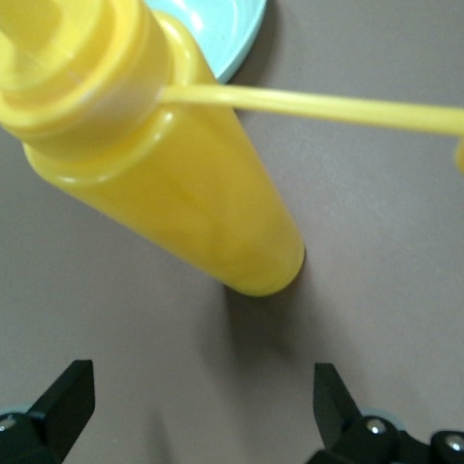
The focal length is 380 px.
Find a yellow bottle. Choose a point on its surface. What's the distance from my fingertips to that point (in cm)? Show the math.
Where the fingertips would meet: pixel (207, 371), depth ≈ 16.4 cm
Yellow bottle: pixel (78, 73), depth ≈ 6.4 cm
Ahead = object depth - fingertip depth = 6.4 - 16.4 = -10.0 cm
Right of the fingertips ≈ -1.6 cm
Down from the fingertips ≈ -8.8 cm
Straight-line distance = √(ahead² + right² + down²) = √((-10.0)² + (-1.6)² + (-8.8)²) = 13.4 cm
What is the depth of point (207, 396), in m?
0.19
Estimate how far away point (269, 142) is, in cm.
22.5
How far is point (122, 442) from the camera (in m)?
0.20
